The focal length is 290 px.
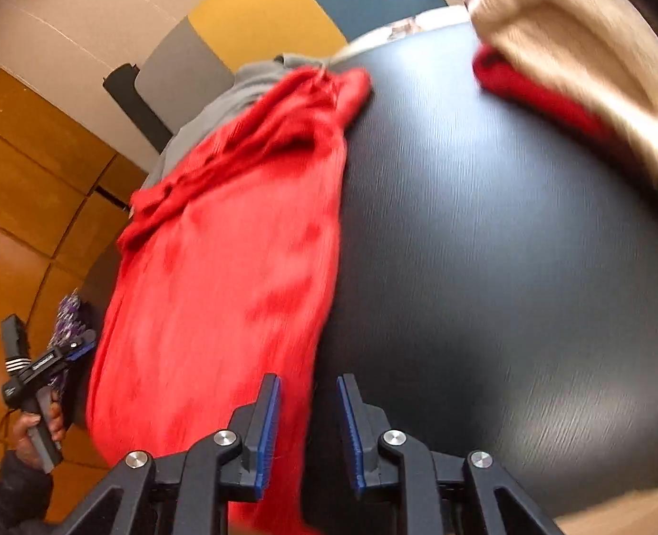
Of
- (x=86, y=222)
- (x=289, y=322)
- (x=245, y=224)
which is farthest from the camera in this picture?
(x=86, y=222)

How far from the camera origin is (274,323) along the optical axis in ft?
0.54

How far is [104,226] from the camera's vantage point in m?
1.13

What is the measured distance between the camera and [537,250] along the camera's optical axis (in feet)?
0.39

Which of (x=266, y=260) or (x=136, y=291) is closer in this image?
(x=266, y=260)

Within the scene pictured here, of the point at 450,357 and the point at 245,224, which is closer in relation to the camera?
the point at 450,357

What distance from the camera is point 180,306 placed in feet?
0.75

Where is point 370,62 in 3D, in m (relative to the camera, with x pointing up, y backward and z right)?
(0.290, -0.338, 0.063)

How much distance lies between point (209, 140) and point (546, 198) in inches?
14.96

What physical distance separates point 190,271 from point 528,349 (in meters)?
0.26

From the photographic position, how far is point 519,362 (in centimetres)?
9.9

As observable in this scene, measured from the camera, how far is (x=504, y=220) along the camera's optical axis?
0.445 ft

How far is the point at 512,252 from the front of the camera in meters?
0.12

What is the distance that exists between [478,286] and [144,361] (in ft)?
0.87

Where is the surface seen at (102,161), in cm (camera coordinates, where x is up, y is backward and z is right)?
(63.1, -118.2, -120.5)

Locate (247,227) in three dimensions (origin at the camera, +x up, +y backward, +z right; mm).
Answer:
(34, -236, -66)

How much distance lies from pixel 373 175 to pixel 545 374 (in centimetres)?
16.7

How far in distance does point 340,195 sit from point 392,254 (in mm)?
72

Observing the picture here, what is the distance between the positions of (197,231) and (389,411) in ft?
0.81

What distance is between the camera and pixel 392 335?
13.7cm

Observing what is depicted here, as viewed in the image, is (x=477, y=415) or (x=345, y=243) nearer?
(x=477, y=415)

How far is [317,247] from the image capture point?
185 millimetres

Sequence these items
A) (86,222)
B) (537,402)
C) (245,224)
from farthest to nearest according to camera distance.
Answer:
(86,222), (245,224), (537,402)
